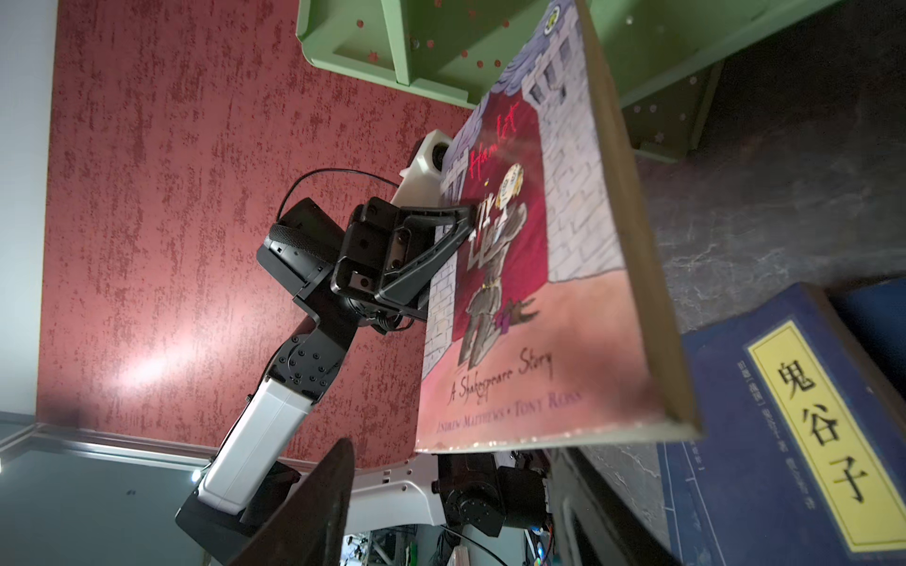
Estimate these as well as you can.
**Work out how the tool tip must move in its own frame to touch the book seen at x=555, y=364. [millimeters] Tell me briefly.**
Should be 29 millimeters to the right, 29 millimeters up and 5 millimeters forward.

